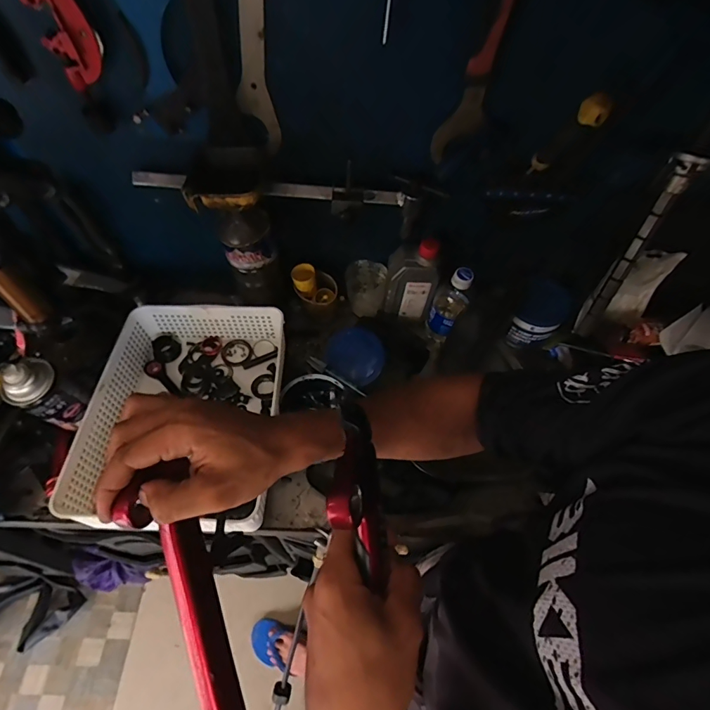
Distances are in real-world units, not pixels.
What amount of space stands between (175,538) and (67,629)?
130.9 centimetres

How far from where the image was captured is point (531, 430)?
14.13 inches

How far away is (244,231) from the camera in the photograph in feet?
1.89

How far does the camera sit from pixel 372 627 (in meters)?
0.25

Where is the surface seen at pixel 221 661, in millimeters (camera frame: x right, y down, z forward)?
(-105, 241, 331)

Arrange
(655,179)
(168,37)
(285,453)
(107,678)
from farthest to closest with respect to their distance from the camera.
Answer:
(107,678) → (655,179) → (168,37) → (285,453)

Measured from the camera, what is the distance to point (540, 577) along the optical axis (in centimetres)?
28.1

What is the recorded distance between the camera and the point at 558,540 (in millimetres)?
284

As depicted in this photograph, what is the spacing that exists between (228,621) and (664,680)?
1.31 meters

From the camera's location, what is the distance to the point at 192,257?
2.390 feet

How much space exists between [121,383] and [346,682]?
0.54 meters

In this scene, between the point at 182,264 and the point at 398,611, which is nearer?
the point at 398,611

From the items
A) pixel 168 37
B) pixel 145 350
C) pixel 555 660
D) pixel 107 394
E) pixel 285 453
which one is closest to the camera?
pixel 555 660

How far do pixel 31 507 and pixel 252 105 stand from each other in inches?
24.68

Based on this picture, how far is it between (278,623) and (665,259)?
133.0 cm

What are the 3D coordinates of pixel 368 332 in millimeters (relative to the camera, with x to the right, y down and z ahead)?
(22, -39, 725)

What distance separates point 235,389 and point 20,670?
127.1 cm

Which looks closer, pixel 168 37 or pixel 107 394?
pixel 168 37

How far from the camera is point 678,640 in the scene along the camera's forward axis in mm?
182

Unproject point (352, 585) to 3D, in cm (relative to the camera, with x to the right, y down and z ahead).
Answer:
(-0.2, 14.5, 26.5)

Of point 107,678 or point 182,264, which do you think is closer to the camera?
point 182,264

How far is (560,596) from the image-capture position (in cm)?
25.2

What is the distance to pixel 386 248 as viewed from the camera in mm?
691
